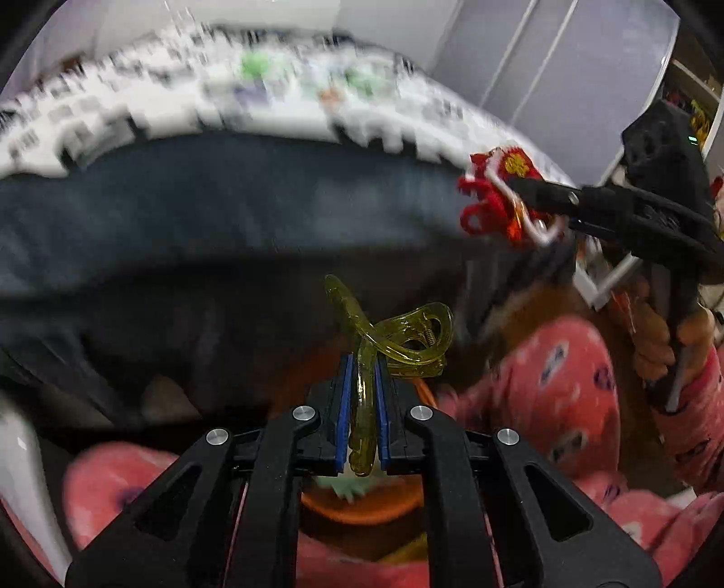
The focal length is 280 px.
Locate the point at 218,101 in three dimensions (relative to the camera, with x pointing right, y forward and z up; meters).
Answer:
(-0.146, 0.202, 0.194)

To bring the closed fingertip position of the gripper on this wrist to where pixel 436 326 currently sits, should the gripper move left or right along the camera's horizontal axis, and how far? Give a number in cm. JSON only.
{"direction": "right", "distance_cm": 3.8}

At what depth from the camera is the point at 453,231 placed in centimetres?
23.3

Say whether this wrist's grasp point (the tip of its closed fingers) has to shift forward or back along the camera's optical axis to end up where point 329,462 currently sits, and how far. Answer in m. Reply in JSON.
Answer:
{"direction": "back", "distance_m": 0.067}

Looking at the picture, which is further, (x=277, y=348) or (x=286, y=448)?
(x=277, y=348)

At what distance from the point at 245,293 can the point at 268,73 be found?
319 millimetres

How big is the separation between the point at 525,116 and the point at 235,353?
7.218 feet

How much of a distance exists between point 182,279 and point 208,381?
9.8 centimetres

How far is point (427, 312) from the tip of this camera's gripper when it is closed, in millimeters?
42

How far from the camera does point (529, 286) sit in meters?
0.491

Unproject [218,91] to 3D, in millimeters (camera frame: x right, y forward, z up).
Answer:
(-171, 229, 238)

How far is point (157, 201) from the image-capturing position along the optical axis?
4.74 inches

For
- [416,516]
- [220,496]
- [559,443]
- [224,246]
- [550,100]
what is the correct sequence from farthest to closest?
[550,100] → [416,516] → [559,443] → [224,246] → [220,496]

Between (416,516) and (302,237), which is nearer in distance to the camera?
(302,237)

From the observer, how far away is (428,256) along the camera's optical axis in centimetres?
24.0

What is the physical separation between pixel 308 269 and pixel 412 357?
0.100 m

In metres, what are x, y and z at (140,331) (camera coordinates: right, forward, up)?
(-0.152, 0.143, -0.026)

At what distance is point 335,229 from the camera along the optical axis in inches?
6.96

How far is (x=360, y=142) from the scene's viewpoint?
0.208 meters

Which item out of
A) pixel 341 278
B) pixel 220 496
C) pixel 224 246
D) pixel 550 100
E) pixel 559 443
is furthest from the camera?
pixel 550 100

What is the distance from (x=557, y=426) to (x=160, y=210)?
1.381 feet

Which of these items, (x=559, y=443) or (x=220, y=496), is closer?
(x=220, y=496)

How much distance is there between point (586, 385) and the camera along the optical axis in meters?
0.241

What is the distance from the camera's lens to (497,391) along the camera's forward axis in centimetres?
37.2

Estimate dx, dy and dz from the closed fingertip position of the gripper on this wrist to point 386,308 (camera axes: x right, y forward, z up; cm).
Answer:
(2.3, 15.4, 2.0)

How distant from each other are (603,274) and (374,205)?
6.346ft

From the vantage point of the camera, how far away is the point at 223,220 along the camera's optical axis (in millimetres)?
139
